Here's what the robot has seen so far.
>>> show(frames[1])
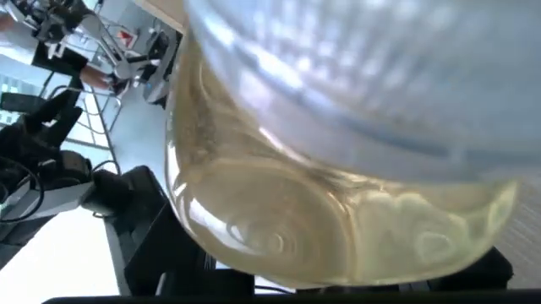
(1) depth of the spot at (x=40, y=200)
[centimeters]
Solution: 46.1 centimeters
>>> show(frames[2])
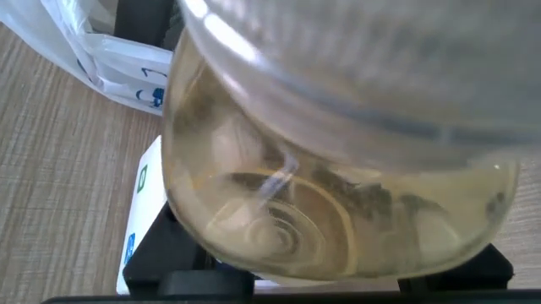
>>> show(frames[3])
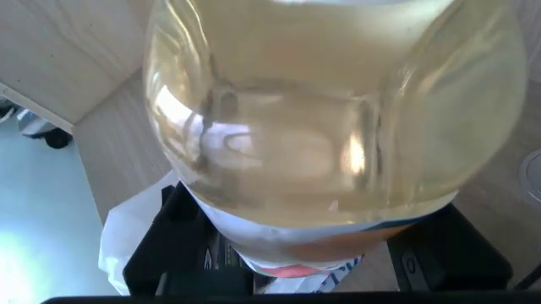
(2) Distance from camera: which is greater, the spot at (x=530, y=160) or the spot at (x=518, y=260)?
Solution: The spot at (x=530, y=160)
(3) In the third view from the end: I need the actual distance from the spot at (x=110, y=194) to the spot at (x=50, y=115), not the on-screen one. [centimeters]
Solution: 17.9 centimeters
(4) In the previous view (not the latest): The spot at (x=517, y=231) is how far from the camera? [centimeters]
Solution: 22.8 centimeters
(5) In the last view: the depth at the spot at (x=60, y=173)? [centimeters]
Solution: 159.3 centimeters
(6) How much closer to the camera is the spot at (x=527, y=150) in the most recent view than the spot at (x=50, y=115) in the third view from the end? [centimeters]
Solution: 25.3 centimeters
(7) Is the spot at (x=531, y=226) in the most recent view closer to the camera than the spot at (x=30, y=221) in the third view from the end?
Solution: Yes
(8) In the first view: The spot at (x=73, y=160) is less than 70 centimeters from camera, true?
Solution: Yes
